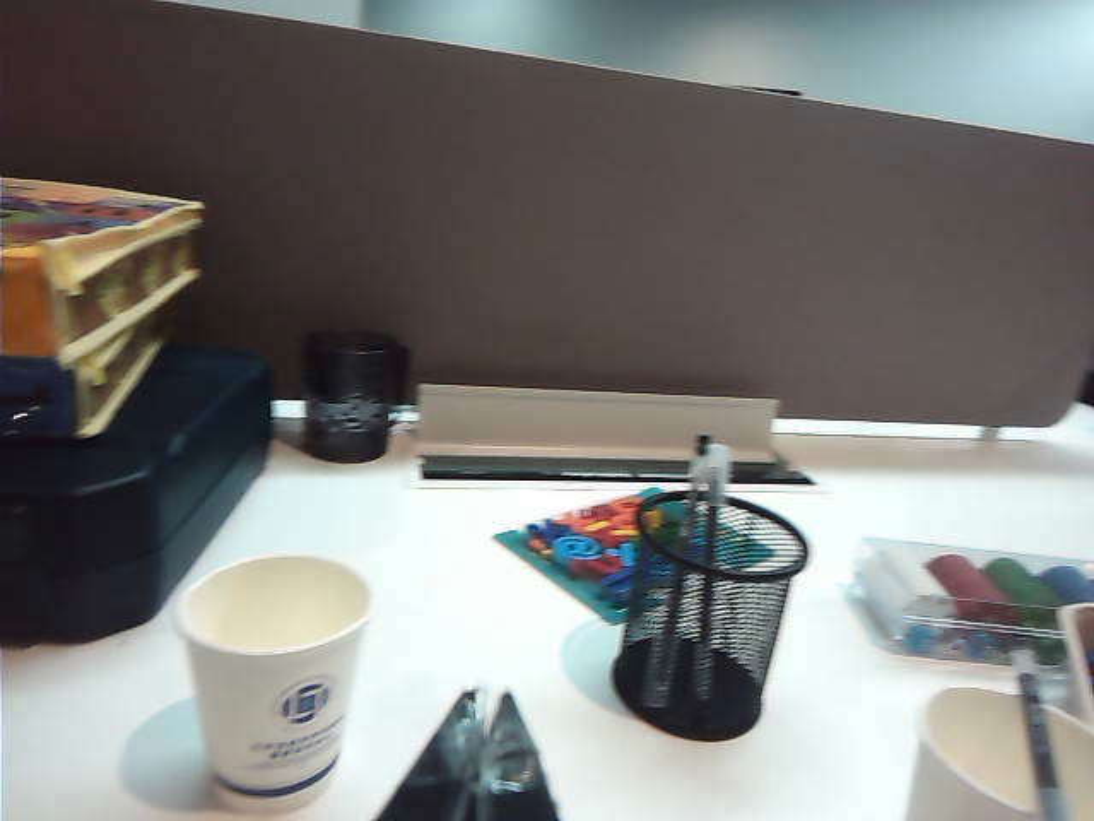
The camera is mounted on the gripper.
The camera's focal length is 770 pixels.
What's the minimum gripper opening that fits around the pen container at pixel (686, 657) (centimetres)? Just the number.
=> 7.5
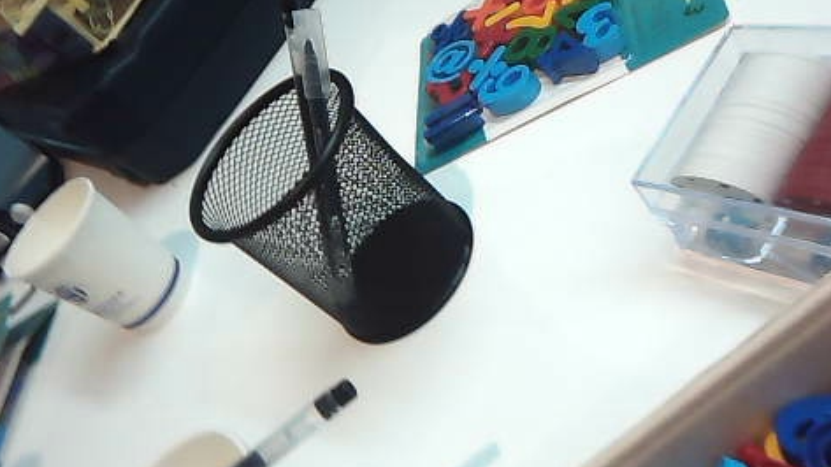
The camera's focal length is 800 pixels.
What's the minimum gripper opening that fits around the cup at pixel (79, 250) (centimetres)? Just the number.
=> 6.0
